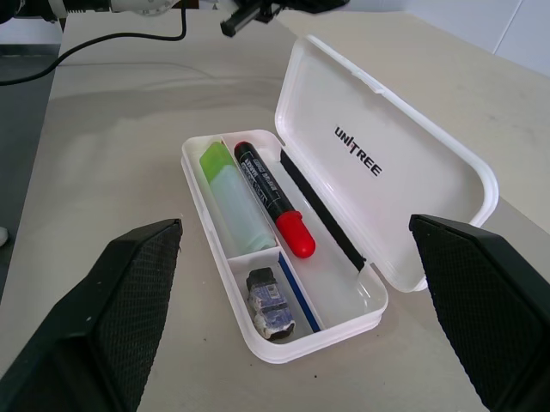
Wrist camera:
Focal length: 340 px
In the real world, how wide is the red marker? I need it in centimeters.
1.6 centimeters

